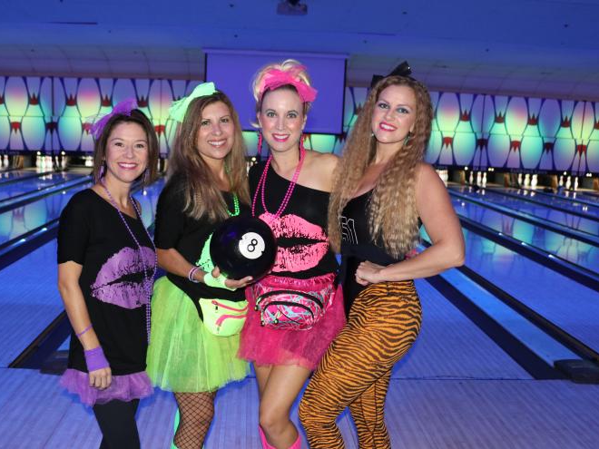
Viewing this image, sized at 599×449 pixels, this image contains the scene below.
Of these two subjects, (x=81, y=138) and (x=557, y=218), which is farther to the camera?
(x=81, y=138)

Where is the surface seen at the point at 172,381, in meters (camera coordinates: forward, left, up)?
(1.51, 0.34, -0.42)

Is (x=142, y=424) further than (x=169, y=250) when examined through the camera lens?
Yes

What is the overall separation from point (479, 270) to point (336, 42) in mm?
5714

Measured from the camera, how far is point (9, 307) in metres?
3.12

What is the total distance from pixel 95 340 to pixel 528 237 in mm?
5622

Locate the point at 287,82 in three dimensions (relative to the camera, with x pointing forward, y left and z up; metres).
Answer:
(1.53, 0.03, 0.39)

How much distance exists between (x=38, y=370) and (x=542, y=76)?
1173cm

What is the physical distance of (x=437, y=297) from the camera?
3.83 metres

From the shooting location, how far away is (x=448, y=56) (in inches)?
395

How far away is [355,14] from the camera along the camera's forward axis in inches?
296

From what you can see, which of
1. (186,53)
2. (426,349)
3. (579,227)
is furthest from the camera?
(186,53)

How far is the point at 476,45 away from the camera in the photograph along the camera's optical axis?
898 centimetres

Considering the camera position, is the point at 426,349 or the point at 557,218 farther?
the point at 557,218

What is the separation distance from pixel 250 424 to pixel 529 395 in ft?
3.86

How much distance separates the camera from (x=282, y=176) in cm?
160

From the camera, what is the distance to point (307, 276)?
152 cm

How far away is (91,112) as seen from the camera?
472 inches

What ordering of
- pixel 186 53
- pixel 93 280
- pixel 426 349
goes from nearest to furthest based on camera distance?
pixel 93 280, pixel 426 349, pixel 186 53

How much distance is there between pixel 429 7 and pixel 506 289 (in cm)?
456

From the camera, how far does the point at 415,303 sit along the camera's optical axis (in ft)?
4.92

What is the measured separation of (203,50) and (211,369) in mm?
9466

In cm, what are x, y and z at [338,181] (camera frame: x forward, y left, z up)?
(157, -11, 12)
